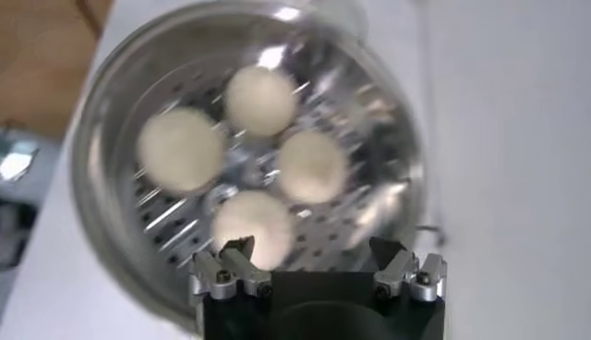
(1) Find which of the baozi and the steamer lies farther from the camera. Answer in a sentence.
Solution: Between the baozi and the steamer, the object deeper in the scene is the baozi.
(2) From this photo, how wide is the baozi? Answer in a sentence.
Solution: In reality, the baozi is 76 mm wide.
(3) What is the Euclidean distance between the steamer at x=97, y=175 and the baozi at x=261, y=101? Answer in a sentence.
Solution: The steamer and the baozi sit about 159 mm from each other.
